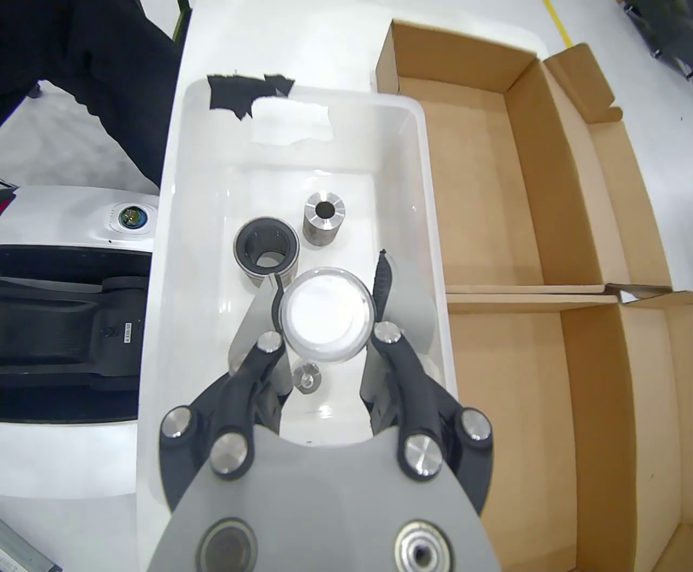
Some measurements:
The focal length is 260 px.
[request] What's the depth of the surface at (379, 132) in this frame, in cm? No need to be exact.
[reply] That's 25 cm.
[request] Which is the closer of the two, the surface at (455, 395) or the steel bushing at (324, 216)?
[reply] The nearer one is the surface at (455, 395).
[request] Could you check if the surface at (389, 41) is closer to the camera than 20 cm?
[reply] no
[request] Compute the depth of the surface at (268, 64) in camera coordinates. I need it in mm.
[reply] It's 320 mm away.
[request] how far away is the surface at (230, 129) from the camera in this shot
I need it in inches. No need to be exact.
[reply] Close to 9 in.
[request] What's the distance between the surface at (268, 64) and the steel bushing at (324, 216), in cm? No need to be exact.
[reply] Best guess: 24 cm.
